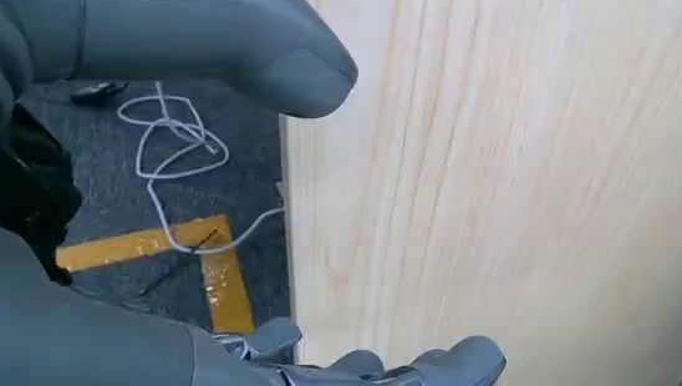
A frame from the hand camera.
Distance, the worktop at x=578, y=158 to the surface at x=329, y=339?
Answer: A string stretched from the worktop at x=578, y=158 to the surface at x=329, y=339 would measure 7.7 in.
Give me the depth of the worktop at x=578, y=158.
Answer: Measured from the camera, the worktop at x=578, y=158 is 12.6 in away.
What depth would a depth sensor at the camera report for the surface at x=432, y=255?
Answer: The distance between the lens and the surface at x=432, y=255 is 13.2 in.
Guess how far the surface at x=329, y=339 is from the lens.
Answer: From where the picture was taken, the surface at x=329, y=339 is about 14.1 in away.
Along the optical axis, what's the offset from the surface at x=315, y=173 to the surface at x=566, y=355?
Answer: The surface at x=566, y=355 is farther from the camera than the surface at x=315, y=173 by 10.4 in.
Please determine whether the surface at x=481, y=145 is closer to the camera than the surface at x=105, y=90.
Answer: yep
